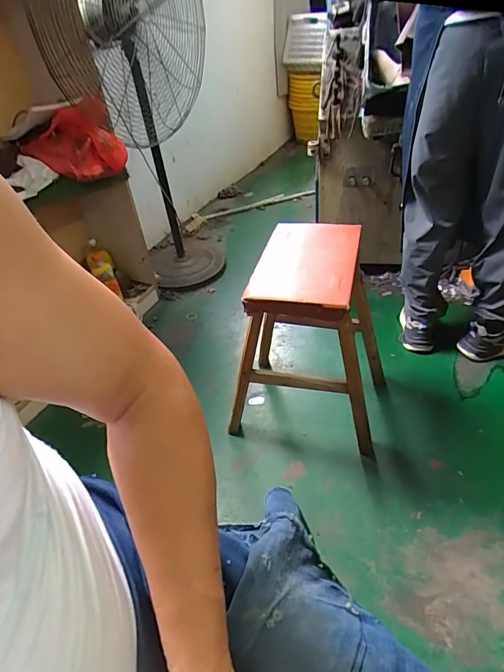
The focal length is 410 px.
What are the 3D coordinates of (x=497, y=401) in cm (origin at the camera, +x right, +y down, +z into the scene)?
(73.5, 19.7, 122.4)

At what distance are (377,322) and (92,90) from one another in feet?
4.269

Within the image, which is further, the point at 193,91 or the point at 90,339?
the point at 193,91

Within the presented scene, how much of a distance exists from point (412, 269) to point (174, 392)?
1.122 m

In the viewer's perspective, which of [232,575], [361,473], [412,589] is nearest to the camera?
[232,575]

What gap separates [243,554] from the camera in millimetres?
409

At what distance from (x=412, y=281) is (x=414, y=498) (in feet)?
2.153

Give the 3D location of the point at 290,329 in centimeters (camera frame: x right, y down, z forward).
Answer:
(14.4, -2.6, 152.9)

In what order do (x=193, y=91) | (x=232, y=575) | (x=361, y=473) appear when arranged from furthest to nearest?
(x=193, y=91), (x=361, y=473), (x=232, y=575)

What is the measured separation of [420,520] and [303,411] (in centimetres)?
46.6

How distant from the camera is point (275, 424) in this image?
1221mm

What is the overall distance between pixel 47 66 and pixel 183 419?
4.332 feet

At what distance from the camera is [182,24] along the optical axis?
1.540 m

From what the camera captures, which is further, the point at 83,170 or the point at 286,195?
the point at 286,195

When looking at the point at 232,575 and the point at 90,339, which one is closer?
the point at 90,339

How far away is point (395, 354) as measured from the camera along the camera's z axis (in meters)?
1.401

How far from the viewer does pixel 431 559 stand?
0.897 metres

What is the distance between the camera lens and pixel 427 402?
1.251 meters

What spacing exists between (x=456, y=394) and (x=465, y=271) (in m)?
0.640

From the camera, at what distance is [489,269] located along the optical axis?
1.199 meters

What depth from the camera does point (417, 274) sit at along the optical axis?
1.273 m

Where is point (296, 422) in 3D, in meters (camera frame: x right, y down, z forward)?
(0.134, 0.262, 1.233)

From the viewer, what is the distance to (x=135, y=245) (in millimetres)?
1749
